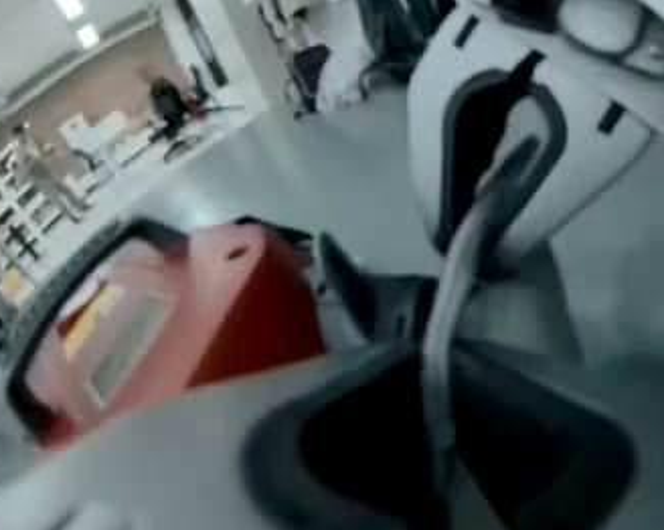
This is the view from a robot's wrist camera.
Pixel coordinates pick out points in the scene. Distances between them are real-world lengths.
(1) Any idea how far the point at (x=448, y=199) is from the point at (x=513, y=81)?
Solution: About 59 millimetres
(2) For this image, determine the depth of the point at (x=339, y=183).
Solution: About 1013 millimetres
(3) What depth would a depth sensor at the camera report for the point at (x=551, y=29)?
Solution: About 64 millimetres
